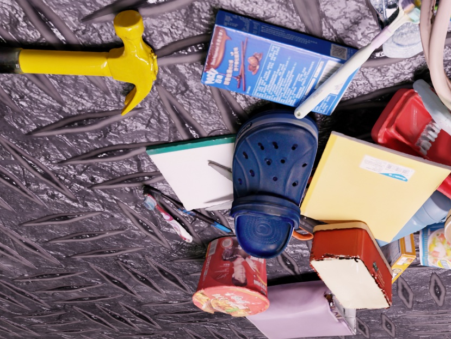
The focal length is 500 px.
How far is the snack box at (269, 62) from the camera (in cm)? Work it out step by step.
Opposite edges: (210, 42), (353, 79)
Real span parallel to the image plane ≈ 16.1 cm
Span in the image = √((353 - 210)² + (79 - 42)²) = 148 px
Depth = focal length · real span / span in the image = 500 · 16.1 / 148 = 54.4 cm
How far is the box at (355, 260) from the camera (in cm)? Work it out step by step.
Opposite edges: (351, 222), (351, 308)
Real span parallel to the image plane ≈ 13.1 cm
Span in the image = 308 - 222 = 86 px
Depth = focal length · real span / span in the image = 500 · 13.1 / 86 = 76.2 cm
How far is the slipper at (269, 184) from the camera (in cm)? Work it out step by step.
Opposite edges: (285, 110), (249, 254)
Real span parallel to the image plane ≈ 19.7 cm
Span in the image = √((285 - 249)² + (254 - 110)²) = 148 px
Depth = focal length · real span / span in the image = 500 · 19.7 / 148 = 66.6 cm
